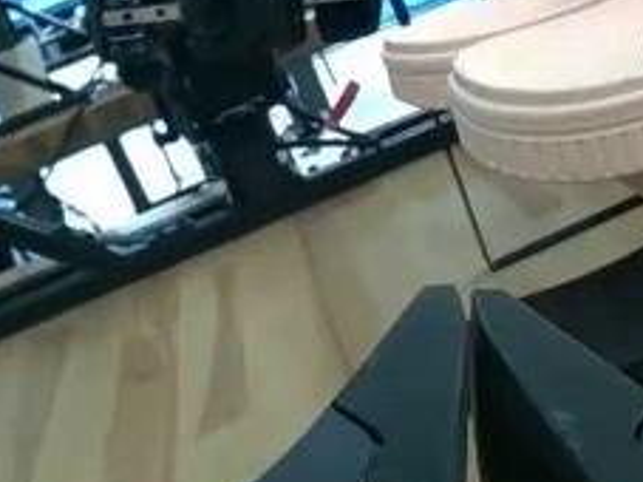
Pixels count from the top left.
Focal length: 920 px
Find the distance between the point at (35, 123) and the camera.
~1918 millimetres

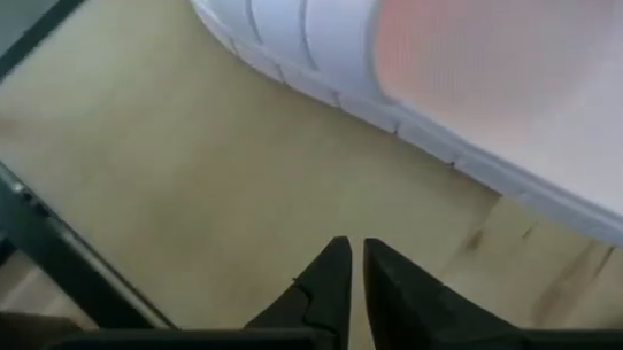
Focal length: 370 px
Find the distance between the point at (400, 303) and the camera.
~66 millimetres

